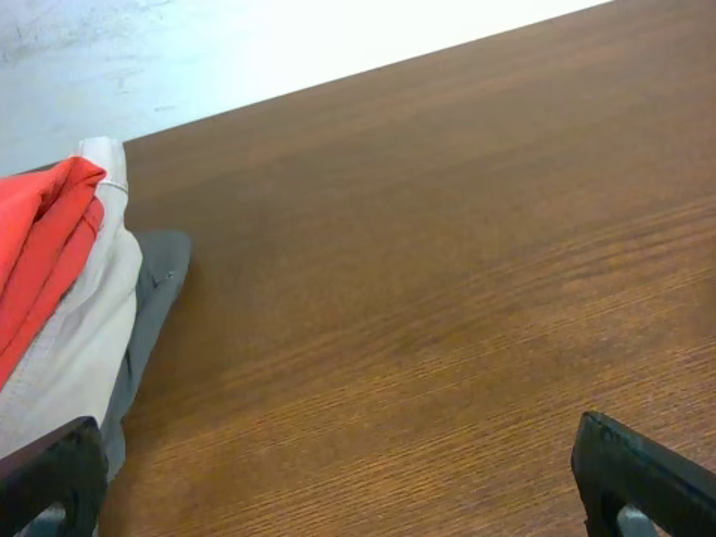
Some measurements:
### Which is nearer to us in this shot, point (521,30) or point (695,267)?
point (695,267)

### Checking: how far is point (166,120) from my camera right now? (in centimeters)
57.0

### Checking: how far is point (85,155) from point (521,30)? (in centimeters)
54.0

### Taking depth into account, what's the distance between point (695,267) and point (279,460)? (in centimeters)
26.9

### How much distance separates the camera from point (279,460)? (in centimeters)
24.7

